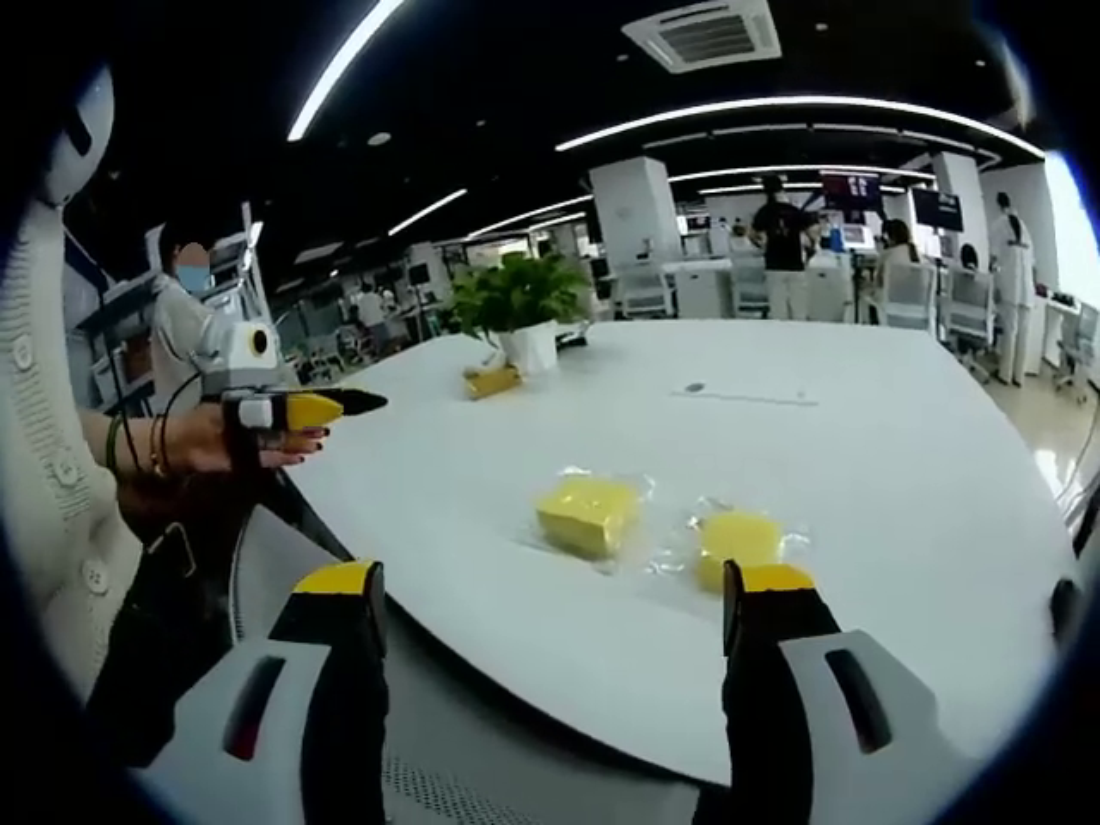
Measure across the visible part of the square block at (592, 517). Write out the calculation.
Actual size ≈ 10.2 cm
Edge pixels: (536, 507), (629, 525)
Apparent size = √((629 - 536)² + (525 - 507)²) = 95 px
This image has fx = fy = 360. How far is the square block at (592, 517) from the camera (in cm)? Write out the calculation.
Distance = focal length × actual size / apparent size = 360 × 10.2 / 95 = 38.7 cm
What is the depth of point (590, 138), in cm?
351.4
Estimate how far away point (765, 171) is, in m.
4.565
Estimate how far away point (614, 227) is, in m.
5.318
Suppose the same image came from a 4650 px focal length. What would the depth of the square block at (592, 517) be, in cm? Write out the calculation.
Distance = focal length × actual size / apparent size = 4650 × 10.2 / 95 = 499.3 cm
